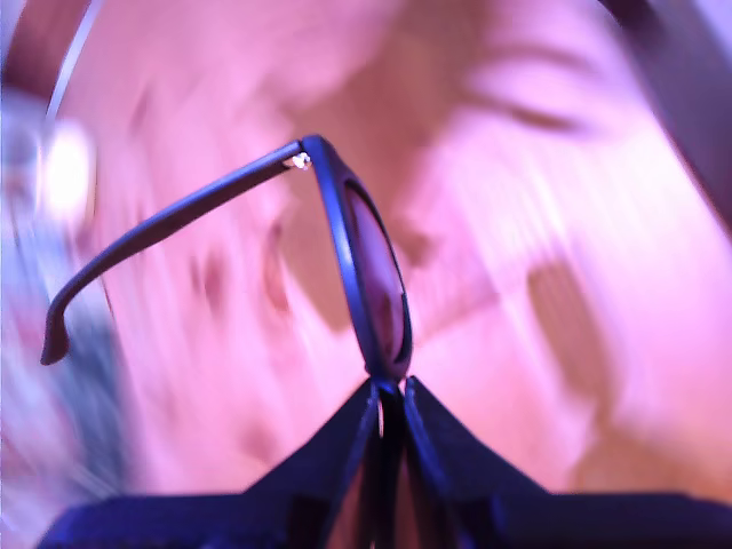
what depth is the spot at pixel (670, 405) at 189 mm
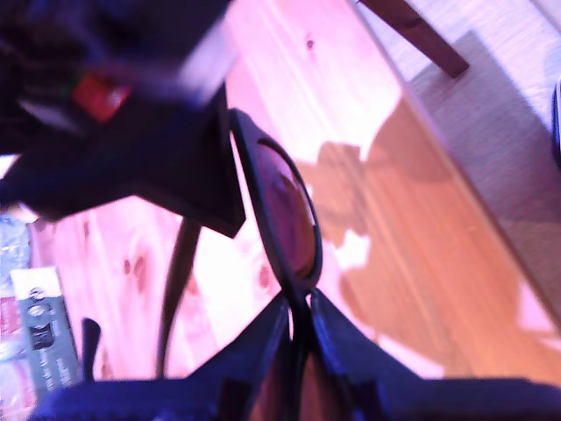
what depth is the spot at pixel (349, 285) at 245 mm
